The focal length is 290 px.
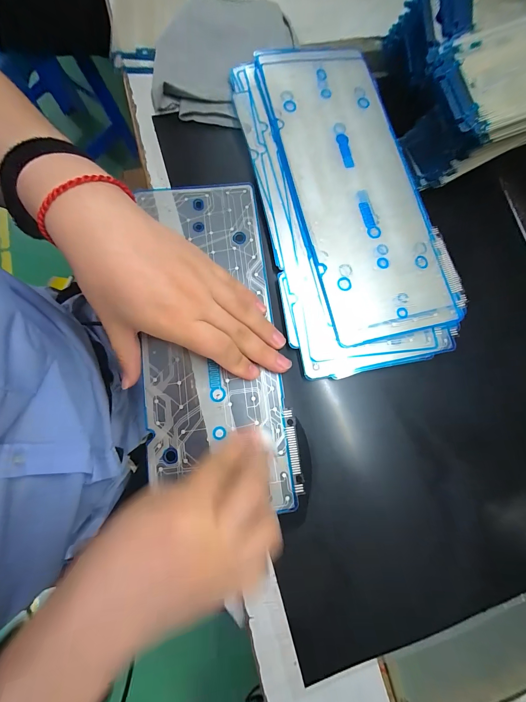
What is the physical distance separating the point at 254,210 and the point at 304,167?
6.0 centimetres

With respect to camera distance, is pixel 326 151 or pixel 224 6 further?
pixel 224 6

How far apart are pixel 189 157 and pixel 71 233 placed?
7.39 inches

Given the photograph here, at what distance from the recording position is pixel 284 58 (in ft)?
0.934

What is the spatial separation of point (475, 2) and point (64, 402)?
0.500 m

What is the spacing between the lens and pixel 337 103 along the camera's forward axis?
0.283 meters

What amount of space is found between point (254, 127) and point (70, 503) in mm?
397

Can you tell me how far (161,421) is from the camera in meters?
0.227

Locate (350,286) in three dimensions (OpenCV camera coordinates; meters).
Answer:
(0.073, -0.054, 0.244)

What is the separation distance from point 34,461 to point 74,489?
51 millimetres

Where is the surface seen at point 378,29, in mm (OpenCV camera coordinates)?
(130, -360, 328)

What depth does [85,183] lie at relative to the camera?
0.596ft

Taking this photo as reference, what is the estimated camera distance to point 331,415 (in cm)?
23.6

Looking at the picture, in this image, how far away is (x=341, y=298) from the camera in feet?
0.792

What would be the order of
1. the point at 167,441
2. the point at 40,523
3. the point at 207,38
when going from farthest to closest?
1. the point at 207,38
2. the point at 40,523
3. the point at 167,441

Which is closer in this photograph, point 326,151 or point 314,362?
point 314,362

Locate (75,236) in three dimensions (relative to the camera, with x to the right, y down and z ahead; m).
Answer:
(-0.116, -0.071, 0.181)

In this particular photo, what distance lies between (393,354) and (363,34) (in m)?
0.375

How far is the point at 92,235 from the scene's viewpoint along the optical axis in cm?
18.2

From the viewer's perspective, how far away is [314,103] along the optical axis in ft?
0.924

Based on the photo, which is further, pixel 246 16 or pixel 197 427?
pixel 246 16

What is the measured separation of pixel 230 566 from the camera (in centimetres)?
16.0

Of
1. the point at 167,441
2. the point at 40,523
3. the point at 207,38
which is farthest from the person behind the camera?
the point at 207,38
